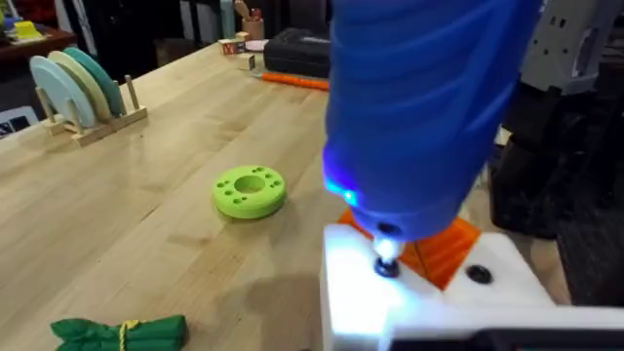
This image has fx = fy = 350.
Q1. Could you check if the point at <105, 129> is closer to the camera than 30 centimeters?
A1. Nope

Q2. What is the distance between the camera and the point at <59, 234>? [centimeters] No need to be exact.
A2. Roughly 39 centimeters

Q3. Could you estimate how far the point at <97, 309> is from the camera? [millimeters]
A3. Roughly 315 millimeters

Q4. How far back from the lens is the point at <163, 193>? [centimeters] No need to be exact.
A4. Roughly 45 centimeters

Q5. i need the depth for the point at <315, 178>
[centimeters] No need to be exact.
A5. Roughly 49 centimeters

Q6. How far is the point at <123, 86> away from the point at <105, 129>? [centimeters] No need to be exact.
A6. Roughly 20 centimeters

